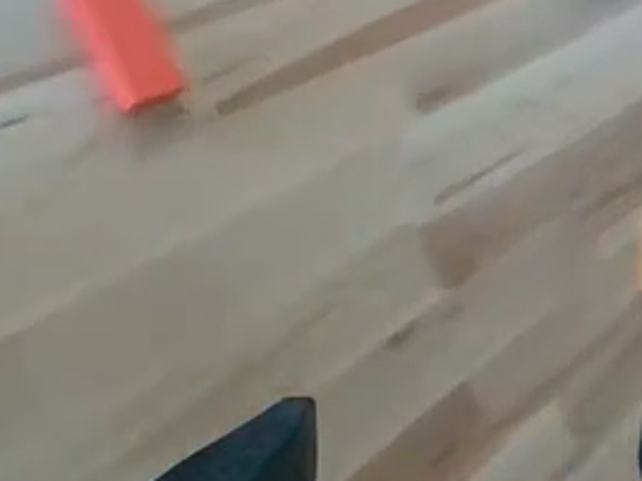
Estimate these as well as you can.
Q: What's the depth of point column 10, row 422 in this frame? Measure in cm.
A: Approximately 31 centimetres.
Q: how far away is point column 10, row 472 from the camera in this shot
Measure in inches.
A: Approximately 12 inches.
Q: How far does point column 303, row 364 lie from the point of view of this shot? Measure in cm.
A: Approximately 38 centimetres.
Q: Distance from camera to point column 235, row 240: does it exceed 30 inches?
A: No.
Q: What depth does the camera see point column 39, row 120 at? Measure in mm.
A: Approximately 348 millimetres.
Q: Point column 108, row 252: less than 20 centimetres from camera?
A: No.
